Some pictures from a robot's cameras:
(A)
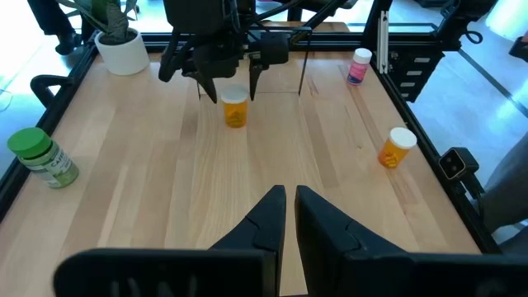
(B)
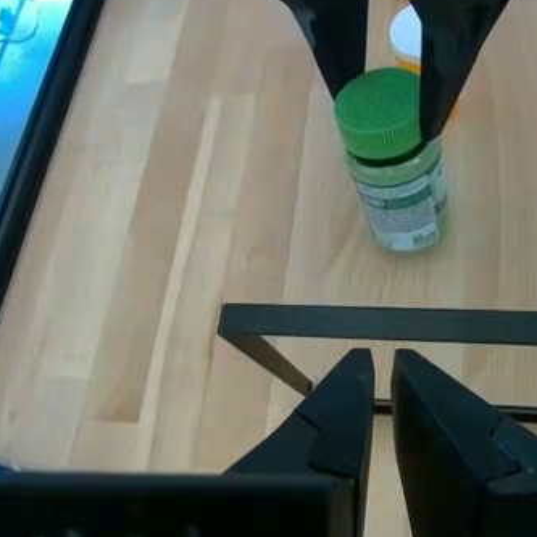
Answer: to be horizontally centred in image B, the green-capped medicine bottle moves left.
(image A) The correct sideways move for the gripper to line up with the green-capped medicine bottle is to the left.
